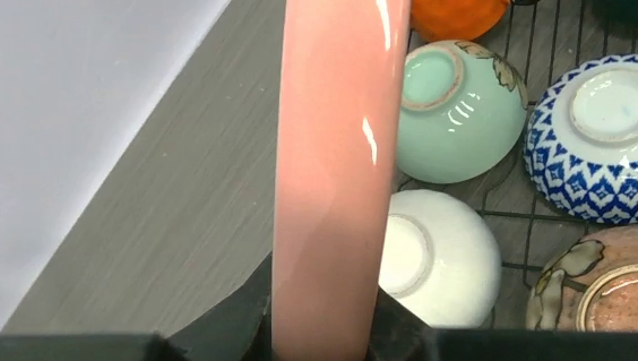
1. I'd like the distance from the camera to the spot at pixel (497,281).
Looking through the camera, the spot at pixel (497,281) is about 323 mm away.
2. which is nearer, the spot at pixel (527,190) or the spot at pixel (358,130)
Between the spot at pixel (527,190) and the spot at pixel (358,130), the lens is nearest to the spot at pixel (358,130).
3. please estimate depth for the spot at pixel (320,229)
Measured from the camera, the spot at pixel (320,229) is 74 mm away.
4. how far away is the spot at pixel (536,83) from the spot at pixel (358,130)
The estimated distance from the spot at pixel (536,83) to the spot at pixel (358,130) is 367 mm.
5. Report the depth value at the spot at pixel (494,11).
The distance between the lens and the spot at pixel (494,11) is 394 mm.
6. Determine the distance from the spot at pixel (494,11) to the spot at pixel (497,281).
In the real scene, the spot at pixel (494,11) and the spot at pixel (497,281) are separated by 215 mm, point to point.
7. quick q: the spot at pixel (411,178) under 700 mm from the cam? Return a boolean.
true
